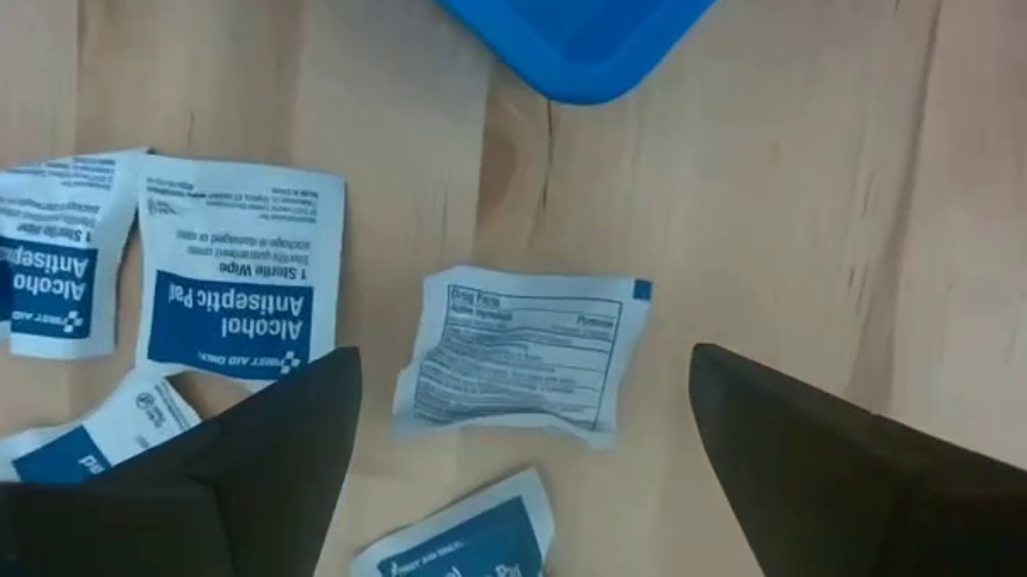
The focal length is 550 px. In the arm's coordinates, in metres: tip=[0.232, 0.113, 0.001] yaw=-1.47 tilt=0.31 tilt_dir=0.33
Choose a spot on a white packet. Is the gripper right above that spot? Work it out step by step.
White packet: pixel (525, 341)
Spot straight below the gripper: (531, 355)
Error right in the picture: about -0.002 m
Error up in the picture: about 0.003 m
Picture right, in the arm's axes = (cos(yaw), sin(yaw)) = (cos(-1.47), sin(-1.47)) = (0.101, -0.995)
Picture up, in the arm's axes = (-sin(yaw), cos(yaw)) = (0.995, 0.101)
Move = error right * picture right + error up * picture up = -0.002 * (0.101, -0.995) + 0.003 * (0.995, 0.101) = (0.003, 0.002) m
Goal = tip + move = (0.232, 0.113) + (0.003, 0.002) = (0.235, 0.115) m
Length of the move = sqrt(0.003^2 + 0.002^2) = 0.004 m
Lined up (within 0.02 m)? 0.004 < 0.02, so yes
